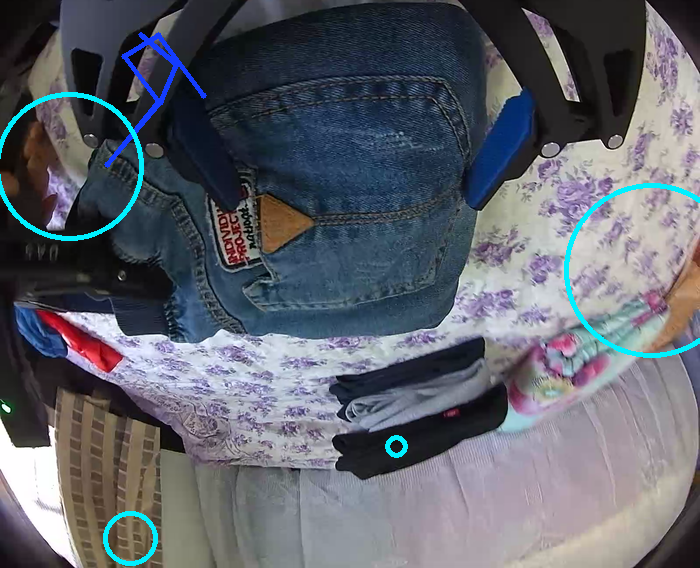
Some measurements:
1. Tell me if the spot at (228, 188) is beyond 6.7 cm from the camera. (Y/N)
Y.
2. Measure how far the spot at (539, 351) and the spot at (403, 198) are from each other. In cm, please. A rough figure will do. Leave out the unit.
43
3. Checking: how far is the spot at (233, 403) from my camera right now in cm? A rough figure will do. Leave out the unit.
58
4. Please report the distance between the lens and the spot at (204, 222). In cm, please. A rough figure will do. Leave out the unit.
11
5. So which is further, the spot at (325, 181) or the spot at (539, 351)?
spot at (539, 351)
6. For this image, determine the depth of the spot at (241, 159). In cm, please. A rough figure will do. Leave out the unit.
9
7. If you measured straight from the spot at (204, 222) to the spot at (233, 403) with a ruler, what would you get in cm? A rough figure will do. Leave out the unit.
62
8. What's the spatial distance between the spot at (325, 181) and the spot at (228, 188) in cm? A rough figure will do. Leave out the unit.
4
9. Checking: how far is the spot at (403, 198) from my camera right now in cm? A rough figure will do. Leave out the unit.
10
